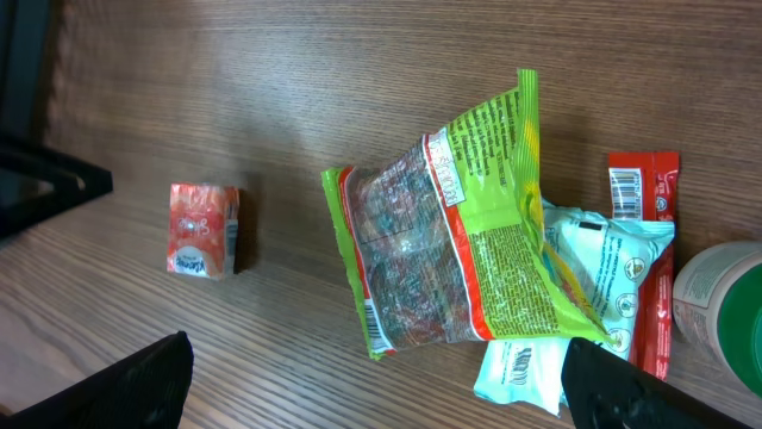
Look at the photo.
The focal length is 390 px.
**What translation, in centimetres, carries the fingertip point onto the green lid? Express it along the camera axes: x right, y down, z forward.**
(14.2, 0.7, 5.5)

